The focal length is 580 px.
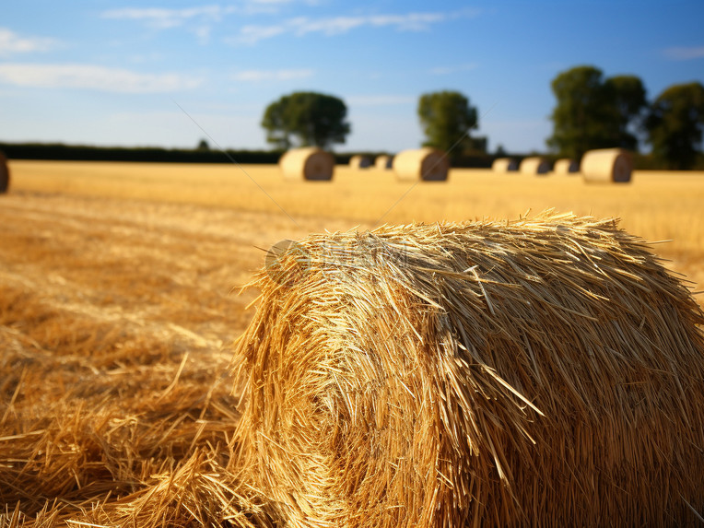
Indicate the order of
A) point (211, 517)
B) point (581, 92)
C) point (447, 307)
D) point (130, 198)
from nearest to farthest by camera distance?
point (447, 307) < point (211, 517) < point (130, 198) < point (581, 92)

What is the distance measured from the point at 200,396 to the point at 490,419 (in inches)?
95.3

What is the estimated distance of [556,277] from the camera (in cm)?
247

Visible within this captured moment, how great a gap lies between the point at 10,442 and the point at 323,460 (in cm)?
195

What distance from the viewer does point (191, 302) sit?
20.5 feet

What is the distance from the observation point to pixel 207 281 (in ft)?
23.6

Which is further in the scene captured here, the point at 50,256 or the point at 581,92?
the point at 581,92

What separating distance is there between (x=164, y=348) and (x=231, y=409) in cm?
131

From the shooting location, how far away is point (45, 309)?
5826 millimetres

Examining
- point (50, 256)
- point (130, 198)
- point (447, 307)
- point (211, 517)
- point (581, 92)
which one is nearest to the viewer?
point (447, 307)

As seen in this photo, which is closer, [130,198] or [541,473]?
[541,473]

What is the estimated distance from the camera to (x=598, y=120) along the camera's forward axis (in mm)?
67556

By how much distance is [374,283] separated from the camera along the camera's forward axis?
2243mm

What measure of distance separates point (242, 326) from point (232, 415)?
196 cm

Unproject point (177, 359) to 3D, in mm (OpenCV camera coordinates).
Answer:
(-1413, 775, 4627)

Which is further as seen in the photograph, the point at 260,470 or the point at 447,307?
the point at 260,470

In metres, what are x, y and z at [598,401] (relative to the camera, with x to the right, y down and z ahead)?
(0.98, 0.54, 2.31)

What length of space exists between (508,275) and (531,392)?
487 mm

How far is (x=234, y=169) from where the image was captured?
4191 centimetres

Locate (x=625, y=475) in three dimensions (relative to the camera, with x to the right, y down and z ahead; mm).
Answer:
(1115, 865, 2385)

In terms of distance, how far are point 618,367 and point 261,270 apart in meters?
1.61

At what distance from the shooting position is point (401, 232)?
2599 mm

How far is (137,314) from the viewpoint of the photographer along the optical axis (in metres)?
5.80
